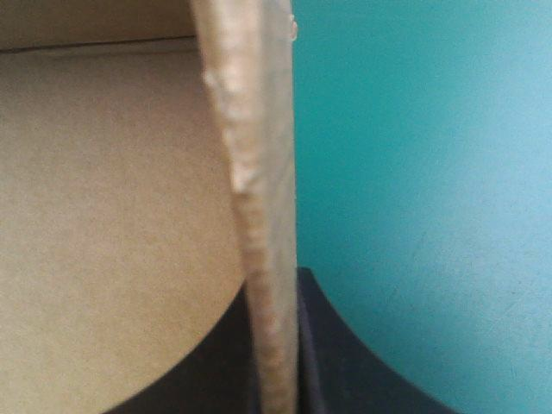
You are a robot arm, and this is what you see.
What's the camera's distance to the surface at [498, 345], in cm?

32

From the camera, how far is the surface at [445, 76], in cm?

41

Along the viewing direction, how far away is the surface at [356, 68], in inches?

18

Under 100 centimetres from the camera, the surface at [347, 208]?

Yep

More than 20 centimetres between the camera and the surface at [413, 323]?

Yep

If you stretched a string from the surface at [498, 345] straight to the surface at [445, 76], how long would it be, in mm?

244

